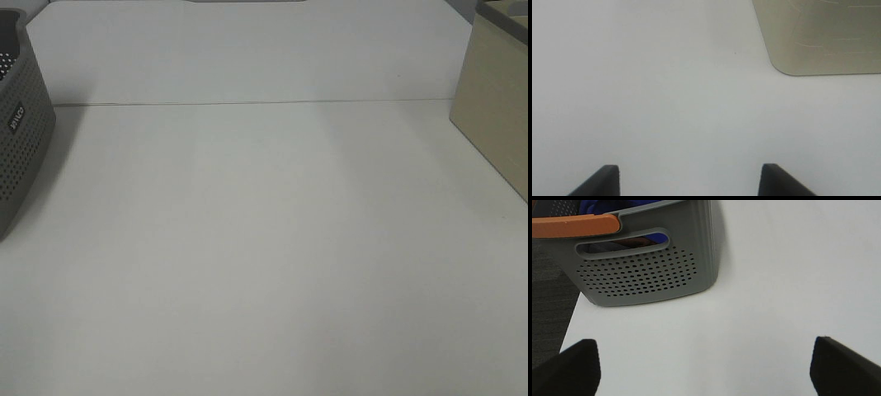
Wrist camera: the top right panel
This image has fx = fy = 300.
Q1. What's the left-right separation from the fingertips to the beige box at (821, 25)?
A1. Estimate: 15.6cm to the right.

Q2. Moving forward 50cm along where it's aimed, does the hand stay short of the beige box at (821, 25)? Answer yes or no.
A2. no

